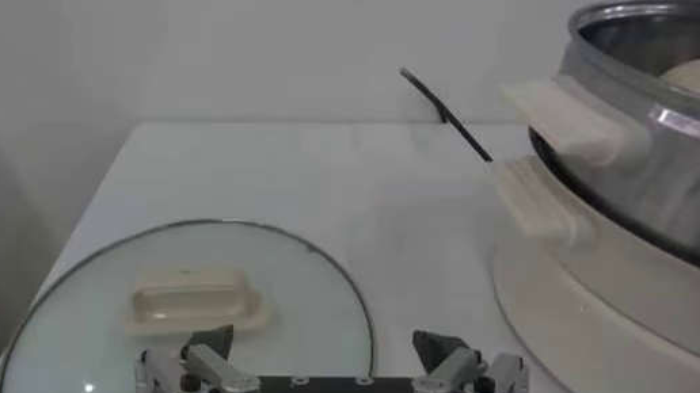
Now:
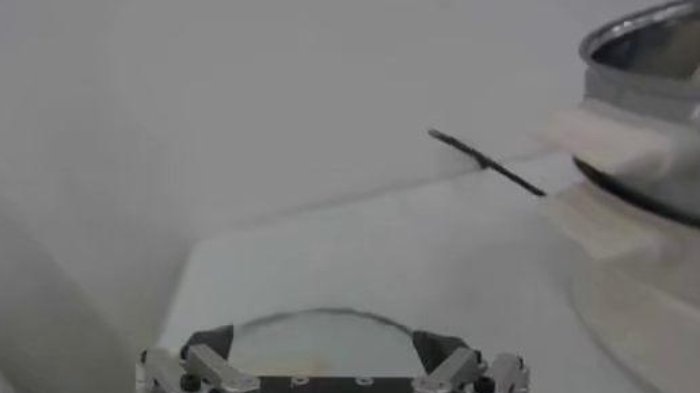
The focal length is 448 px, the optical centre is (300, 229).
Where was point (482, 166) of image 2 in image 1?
[442, 118]
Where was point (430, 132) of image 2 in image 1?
[403, 73]
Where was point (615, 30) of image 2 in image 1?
[606, 12]
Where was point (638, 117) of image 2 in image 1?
[602, 103]
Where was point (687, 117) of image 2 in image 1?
[644, 114]
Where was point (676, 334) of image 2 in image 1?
[566, 312]
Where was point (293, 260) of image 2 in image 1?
[234, 171]
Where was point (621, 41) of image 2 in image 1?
[610, 25]
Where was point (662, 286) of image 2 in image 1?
[570, 268]
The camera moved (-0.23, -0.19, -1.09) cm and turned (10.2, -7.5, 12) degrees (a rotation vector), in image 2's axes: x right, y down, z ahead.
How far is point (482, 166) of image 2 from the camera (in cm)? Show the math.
Match in image 1: (442, 118)
Lens distortion: small
Without the rotation = (442, 118) rotated by (-10.2, 7.5, -12) degrees = (484, 163)
Shift in y = 163 - 166 = -3 px, too small to triangulate
Depth by eye ≈ 66.4 cm
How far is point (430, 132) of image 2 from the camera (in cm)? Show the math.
Match in image 1: (403, 73)
Lens distortion: small
Without the rotation = (403, 73) rotated by (-10.2, 7.5, -12) degrees = (433, 130)
Shift in x = 433 - 430 = 3 px, too small to triangulate
Depth by eye ≈ 63.2 cm
